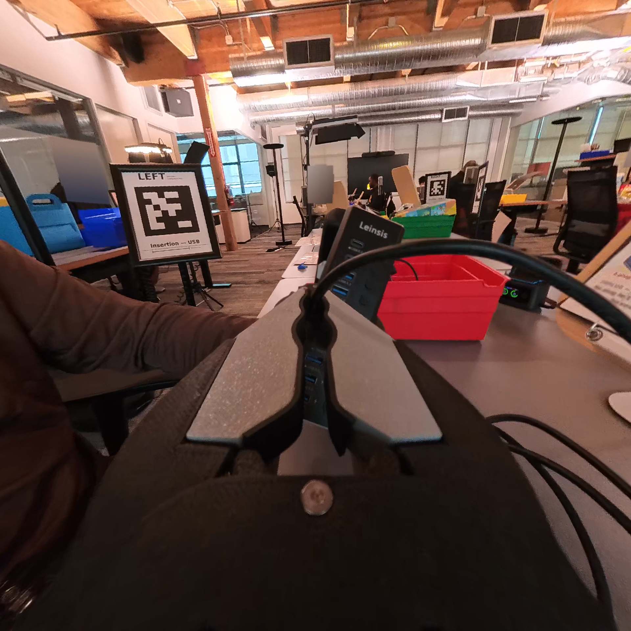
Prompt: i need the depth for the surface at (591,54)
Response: It's roughly 4081 millimetres from the lens.

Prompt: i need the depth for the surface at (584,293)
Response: It's roughly 72 millimetres from the lens.

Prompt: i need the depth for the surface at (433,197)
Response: It's roughly 2831 millimetres from the lens.

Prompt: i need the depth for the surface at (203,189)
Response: It's roughly 845 millimetres from the lens.

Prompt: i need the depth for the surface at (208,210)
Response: It's roughly 846 millimetres from the lens.

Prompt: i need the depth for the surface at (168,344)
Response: It's roughly 376 millimetres from the lens.

